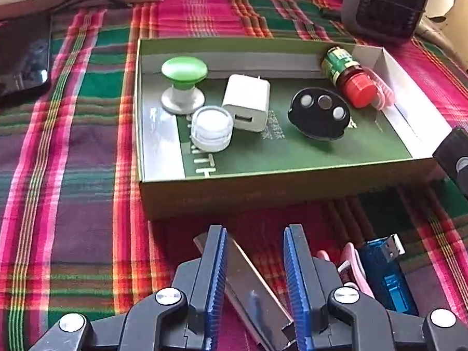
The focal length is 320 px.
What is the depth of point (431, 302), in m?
0.16
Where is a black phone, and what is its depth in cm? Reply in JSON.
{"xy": [17, 67], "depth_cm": 22.7}
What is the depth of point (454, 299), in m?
0.17
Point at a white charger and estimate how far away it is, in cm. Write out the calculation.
Pixel: (245, 96)
Edge pixels: (223, 98), (268, 107)
Size in the image = sqrt((268 - 223)^2 + (107 - 98)^2) = 46 px
Real size ≈ 3.2 cm
Depth = focal length * real size / size in the image = 320 * 3.2 / 46 = 22.3 cm
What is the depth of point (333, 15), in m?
0.43
